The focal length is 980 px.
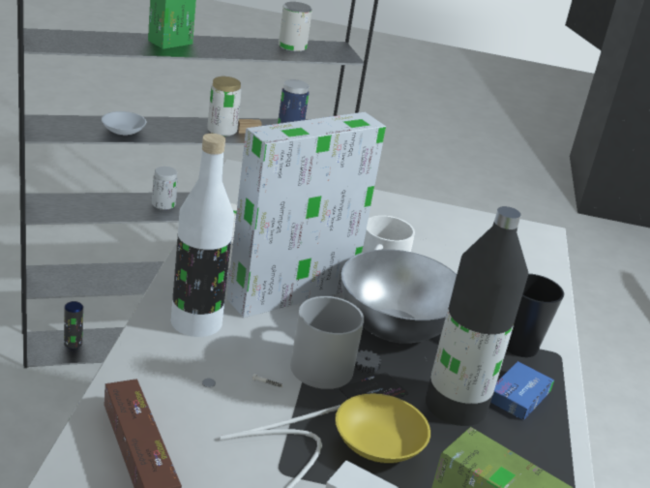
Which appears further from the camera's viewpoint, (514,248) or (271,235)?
(271,235)

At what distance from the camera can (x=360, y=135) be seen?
56.19 inches

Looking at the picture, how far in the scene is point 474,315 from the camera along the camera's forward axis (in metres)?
1.249

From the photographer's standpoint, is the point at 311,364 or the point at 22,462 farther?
the point at 22,462

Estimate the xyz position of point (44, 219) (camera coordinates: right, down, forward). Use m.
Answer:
(-0.716, -0.063, 2.486)

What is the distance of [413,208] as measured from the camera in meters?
1.871

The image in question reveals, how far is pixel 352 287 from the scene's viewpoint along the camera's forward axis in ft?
5.014

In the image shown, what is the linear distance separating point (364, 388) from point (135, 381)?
12.64 inches

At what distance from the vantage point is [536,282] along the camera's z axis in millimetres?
1503

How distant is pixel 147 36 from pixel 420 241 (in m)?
1.043

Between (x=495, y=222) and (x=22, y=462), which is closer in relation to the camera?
(x=495, y=222)

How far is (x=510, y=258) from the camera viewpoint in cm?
122.0

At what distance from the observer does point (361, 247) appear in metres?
1.552

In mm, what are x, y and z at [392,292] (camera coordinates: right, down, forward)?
(108, 78, 1568)

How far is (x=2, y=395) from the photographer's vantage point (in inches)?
101.39

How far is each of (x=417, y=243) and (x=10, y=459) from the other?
4.081 feet

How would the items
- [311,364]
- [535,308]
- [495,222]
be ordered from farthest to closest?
[535,308]
[311,364]
[495,222]

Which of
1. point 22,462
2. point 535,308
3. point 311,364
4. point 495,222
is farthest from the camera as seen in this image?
point 22,462

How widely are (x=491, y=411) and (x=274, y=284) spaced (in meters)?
0.372

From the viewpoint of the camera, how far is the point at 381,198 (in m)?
1.890

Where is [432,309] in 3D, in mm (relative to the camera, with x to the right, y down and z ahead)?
(170, 103, 1542)

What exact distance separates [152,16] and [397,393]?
53.28 inches

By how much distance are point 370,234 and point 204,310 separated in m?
0.336
